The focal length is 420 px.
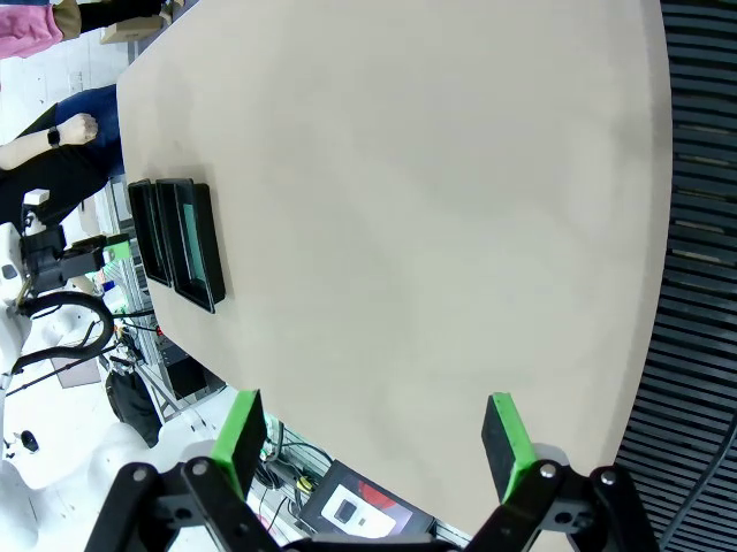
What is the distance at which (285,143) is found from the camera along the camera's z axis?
1.223ft

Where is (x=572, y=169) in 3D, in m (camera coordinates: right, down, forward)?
(0.117, -0.067, 0.209)

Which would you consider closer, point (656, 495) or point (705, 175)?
point (705, 175)

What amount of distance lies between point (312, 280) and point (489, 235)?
20.3 centimetres

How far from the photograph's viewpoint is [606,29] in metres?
0.16

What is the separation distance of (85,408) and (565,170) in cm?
346.7

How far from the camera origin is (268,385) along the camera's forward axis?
56.5 cm

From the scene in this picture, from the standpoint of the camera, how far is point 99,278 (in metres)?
2.11

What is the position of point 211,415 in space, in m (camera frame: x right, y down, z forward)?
(-0.355, 0.293, 0.863)

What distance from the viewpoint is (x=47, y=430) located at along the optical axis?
7.686 feet

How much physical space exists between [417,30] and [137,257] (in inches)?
70.55

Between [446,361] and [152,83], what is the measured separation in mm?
616

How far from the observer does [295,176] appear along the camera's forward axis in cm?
37.8

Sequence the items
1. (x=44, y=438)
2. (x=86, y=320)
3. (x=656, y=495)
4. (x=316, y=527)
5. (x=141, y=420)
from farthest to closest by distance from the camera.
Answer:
(x=44, y=438) → (x=141, y=420) → (x=86, y=320) → (x=316, y=527) → (x=656, y=495)

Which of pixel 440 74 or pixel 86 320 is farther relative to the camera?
pixel 86 320

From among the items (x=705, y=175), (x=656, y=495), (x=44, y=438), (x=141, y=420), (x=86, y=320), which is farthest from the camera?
(x=44, y=438)

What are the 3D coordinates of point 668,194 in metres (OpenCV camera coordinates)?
(0.161, -0.049, 0.174)

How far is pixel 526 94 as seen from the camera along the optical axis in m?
0.21

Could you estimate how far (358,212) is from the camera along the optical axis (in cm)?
33.6

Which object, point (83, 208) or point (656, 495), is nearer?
point (656, 495)

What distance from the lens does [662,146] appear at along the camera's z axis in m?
0.17

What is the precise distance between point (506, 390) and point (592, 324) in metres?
0.09

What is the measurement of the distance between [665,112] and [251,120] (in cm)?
37.4
